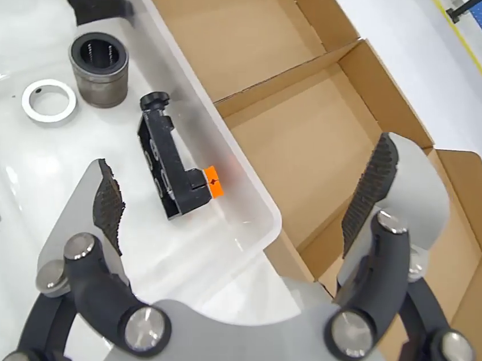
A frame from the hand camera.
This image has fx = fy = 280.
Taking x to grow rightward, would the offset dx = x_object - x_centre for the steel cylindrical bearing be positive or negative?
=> negative
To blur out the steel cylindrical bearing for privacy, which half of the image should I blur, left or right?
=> left
